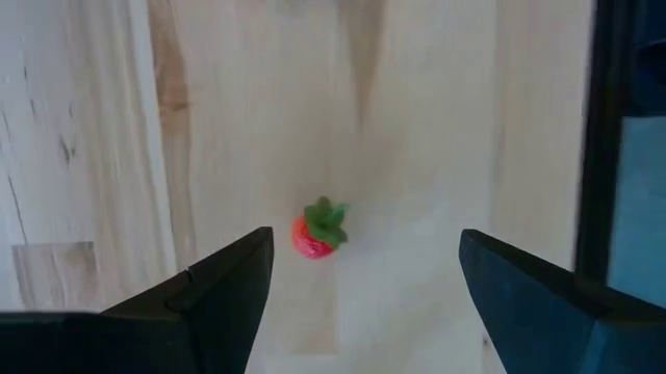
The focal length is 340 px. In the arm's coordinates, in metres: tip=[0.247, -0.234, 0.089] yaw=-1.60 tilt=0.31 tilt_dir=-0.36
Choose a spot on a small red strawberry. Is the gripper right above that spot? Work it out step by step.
Small red strawberry: at (316, 229)
Where the gripper would land: (340, 218)
Gap right in the picture: about -0.013 m
Gap up in the picture: about -0.003 m
Picture right, in the arm's axes = (cos(yaw), sin(yaw)) = (cos(-1.60), sin(-1.60)) = (-0.029, -1.000)
Picture up, in the arm's axes = (-sin(yaw), cos(yaw)) = (1.000, -0.029)
Move = gap right * picture right + gap up * picture up = -0.013 * (-0.029, -1.000) + (-0.003) * (1.000, -0.029) = (-0.003, 0.013) m
Goal = tip + move = (0.247, -0.234) + (-0.003, 0.013) = (0.244, -0.221) m
Distance to move = sqrt((-0.003)^2 + 0.013^2) = 0.013 m
Lined up (within 0.02 m)? 0.013 < 0.02, so yes
